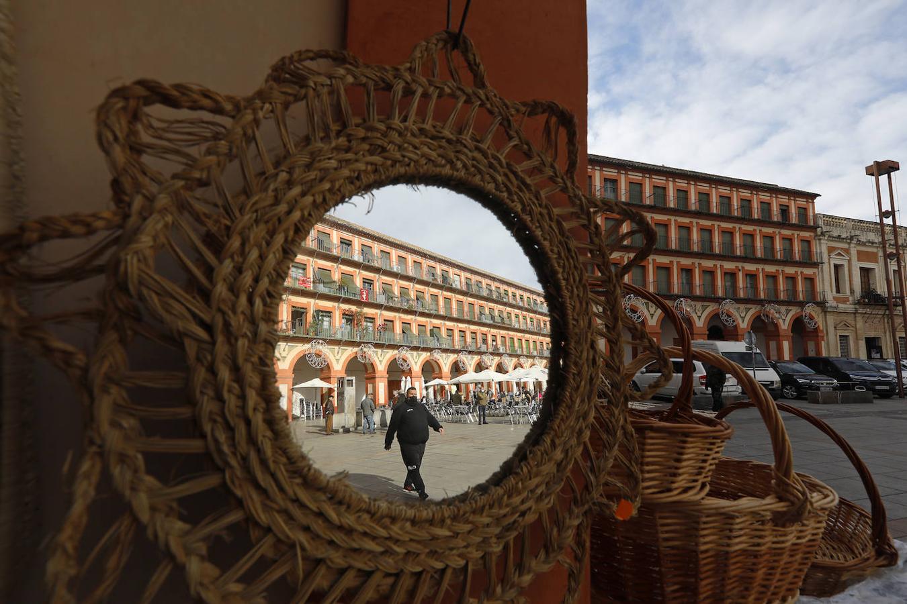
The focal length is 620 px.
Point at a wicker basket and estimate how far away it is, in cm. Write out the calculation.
Location: (675, 429)
Edge pixels: (658, 297), (682, 500)
Span in pixels = √((682 - 658)² + (500 - 297)²) = 204 px
Real span ≈ 35.0 cm
Depth = focal length · real span / span in pixels = 620 · 35.0 / 204 = 106.4 cm
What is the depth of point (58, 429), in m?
0.658
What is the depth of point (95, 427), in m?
0.521
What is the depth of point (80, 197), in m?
0.688
